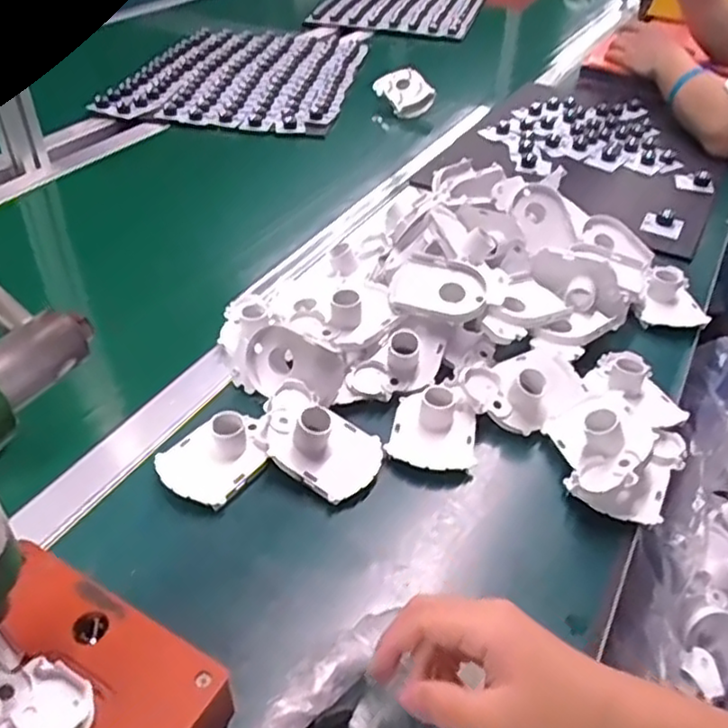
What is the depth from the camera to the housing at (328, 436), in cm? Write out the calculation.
Edges: (264, 404), (372, 482)
True size parallel to the image plane ≈ 10.3 cm
Size in pixels = √((372 - 264)² + (482 - 404)²) = 133 px
Focal length ≈ 680 px
Depth = focal length · true size / size in pixels = 680 · 10.3 / 133 = 52.7 cm
